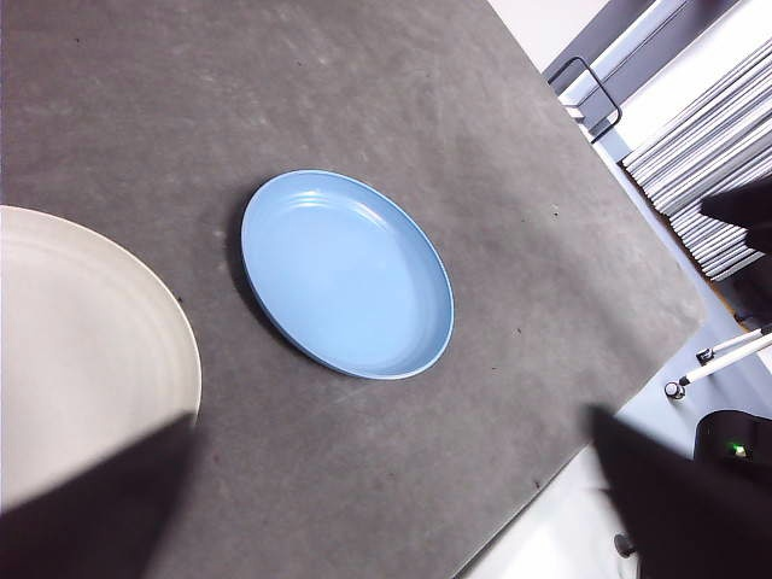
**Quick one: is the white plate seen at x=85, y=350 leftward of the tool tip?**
Yes.

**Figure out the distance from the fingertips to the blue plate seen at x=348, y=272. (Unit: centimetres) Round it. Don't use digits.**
Thirty-five centimetres.

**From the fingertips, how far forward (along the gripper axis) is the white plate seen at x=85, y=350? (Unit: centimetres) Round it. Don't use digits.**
Eighteen centimetres.

